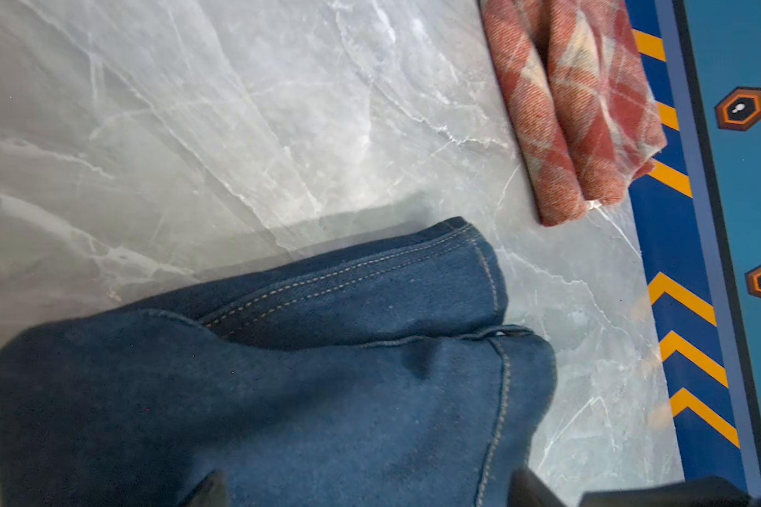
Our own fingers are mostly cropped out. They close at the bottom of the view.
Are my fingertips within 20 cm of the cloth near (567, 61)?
No
